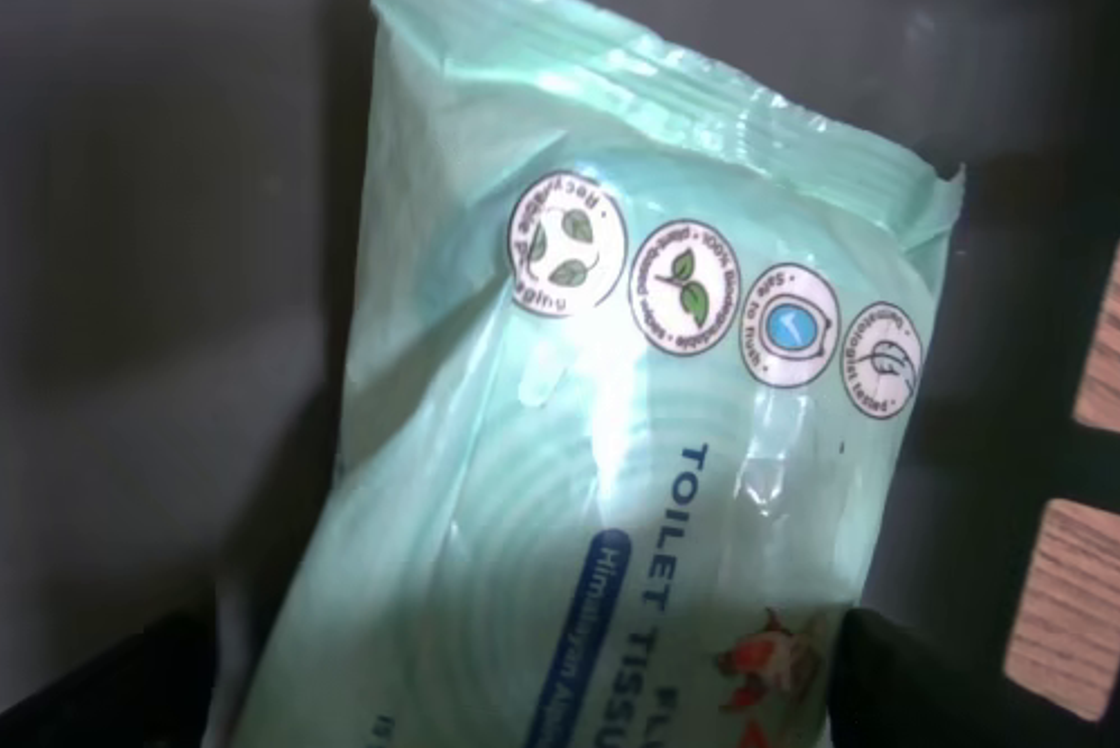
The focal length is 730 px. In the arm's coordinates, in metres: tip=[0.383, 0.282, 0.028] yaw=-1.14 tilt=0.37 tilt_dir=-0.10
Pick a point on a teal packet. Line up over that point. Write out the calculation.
Teal packet: pixel (654, 248)
Where the gripper would land: (498, 651)
Gap right in the image: about 0.013 m
Gap up in the image: about 0.051 m
Image right, in the arm's axes = (cos(yaw), sin(yaw)) = (cos(-1.14), sin(-1.14)) = (0.418, -0.909)
Image up, in the arm's axes = (-sin(yaw), cos(yaw)) = (0.909, 0.418)
Move = gap right * image right + gap up * image up = 0.013 * (0.418, -0.909) + 0.051 * (0.909, 0.418) = (0.052, 0.010) m
New position = tip + move = (0.383, 0.282) + (0.052, 0.010) = (0.435, 0.292) m
Distance to move = sqrt(0.052^2 + 0.010^2) = 0.053 m
Lined up already (within 0.02 m)? 0.053 >= 0.02, so no
